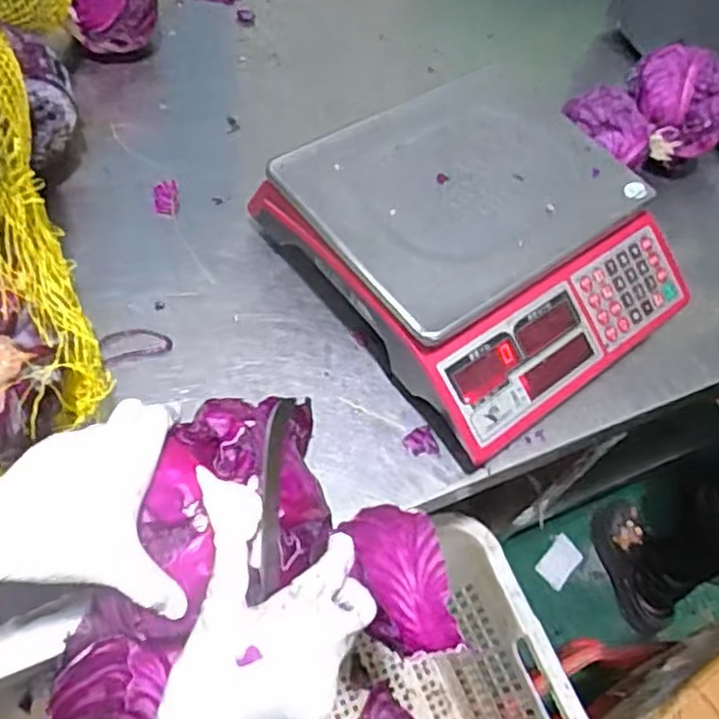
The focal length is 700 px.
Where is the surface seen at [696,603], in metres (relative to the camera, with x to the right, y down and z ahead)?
(0.622, 0.451, 1.298)

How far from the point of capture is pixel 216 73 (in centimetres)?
81.7

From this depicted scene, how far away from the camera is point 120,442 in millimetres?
412

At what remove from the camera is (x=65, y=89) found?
0.64 m

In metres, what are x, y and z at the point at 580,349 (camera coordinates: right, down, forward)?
(0.195, -0.009, 0.620)

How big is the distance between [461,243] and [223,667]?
375mm

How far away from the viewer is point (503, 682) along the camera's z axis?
837 millimetres

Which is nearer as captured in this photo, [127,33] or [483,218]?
[483,218]

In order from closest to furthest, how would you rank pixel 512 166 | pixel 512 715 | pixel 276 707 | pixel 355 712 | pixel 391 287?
pixel 276 707, pixel 391 287, pixel 512 166, pixel 512 715, pixel 355 712

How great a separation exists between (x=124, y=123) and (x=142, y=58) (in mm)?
112

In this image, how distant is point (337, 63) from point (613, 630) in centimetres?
107.6

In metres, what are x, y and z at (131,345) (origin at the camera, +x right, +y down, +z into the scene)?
(-0.199, -0.012, 0.615)

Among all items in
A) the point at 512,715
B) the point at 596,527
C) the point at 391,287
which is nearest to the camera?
the point at 391,287

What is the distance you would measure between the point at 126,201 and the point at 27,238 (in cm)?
23.8

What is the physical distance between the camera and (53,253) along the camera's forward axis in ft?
1.62

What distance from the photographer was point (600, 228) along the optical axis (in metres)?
0.62

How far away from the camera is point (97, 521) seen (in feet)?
1.23

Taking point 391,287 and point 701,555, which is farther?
point 701,555

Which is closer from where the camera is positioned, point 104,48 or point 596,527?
point 104,48

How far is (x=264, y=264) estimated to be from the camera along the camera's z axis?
0.69 m

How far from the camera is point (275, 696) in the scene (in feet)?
1.16

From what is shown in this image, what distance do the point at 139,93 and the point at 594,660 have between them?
103.4cm

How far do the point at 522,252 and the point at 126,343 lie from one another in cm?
34.9
